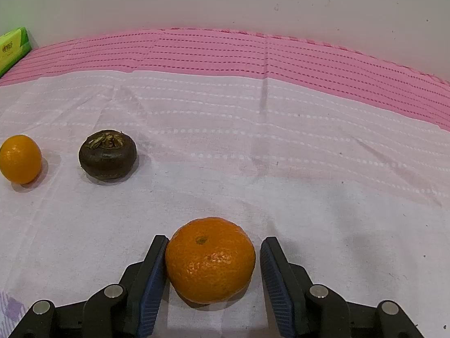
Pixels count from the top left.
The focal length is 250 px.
For someone standing across from the camera and looking straight back at it, is the dimpled orange mandarin seen at (210, 260) to the right or left of the dark fruit seen at (108, 155)? Answer in JSON. -> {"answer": "left"}
Which half of the frame is the better place to drop a tool that must not touch the dark fruit seen at (108, 155), left or right? Answer in JSON. -> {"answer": "right"}
Reading the picture downward from its upper edge, which comes last, the dimpled orange mandarin seen at (210, 260) or the dark fruit seen at (108, 155)? Answer in JSON. -> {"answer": "the dimpled orange mandarin"}
Which of the dark fruit seen at (108, 155) or the dimpled orange mandarin seen at (210, 260) leaves more empty space between itself and the top of the image? Answer in JSON. -> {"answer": "the dimpled orange mandarin"}
